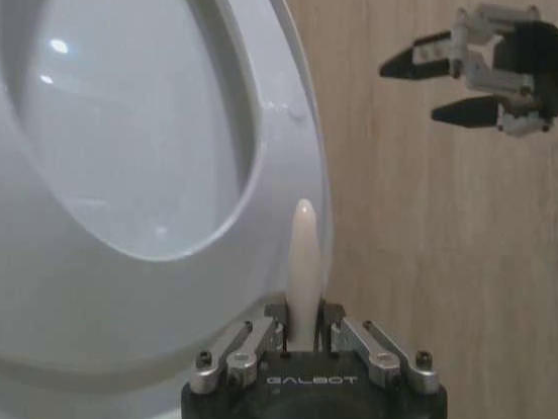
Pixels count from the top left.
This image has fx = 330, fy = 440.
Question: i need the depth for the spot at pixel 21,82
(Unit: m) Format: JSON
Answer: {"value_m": 0.244}

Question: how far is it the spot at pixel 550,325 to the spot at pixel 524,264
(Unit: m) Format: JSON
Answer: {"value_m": 0.072}

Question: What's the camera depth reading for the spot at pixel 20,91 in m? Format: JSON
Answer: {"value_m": 0.244}

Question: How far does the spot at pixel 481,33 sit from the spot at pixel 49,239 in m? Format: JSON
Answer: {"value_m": 0.300}

